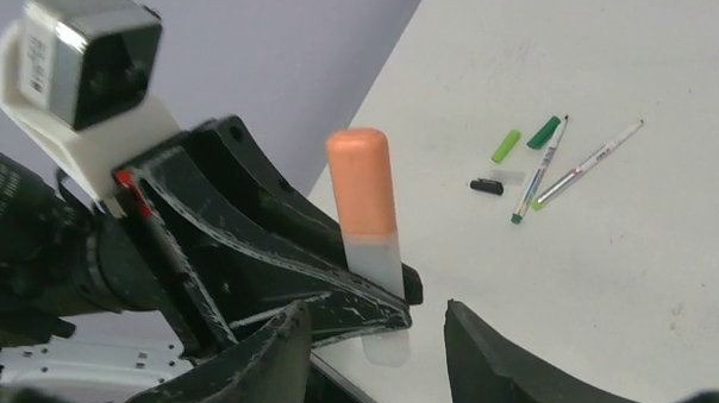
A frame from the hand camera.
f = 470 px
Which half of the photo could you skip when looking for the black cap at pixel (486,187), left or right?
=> left
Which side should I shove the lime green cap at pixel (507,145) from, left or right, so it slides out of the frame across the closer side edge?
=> left
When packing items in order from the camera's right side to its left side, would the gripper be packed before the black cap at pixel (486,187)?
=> no
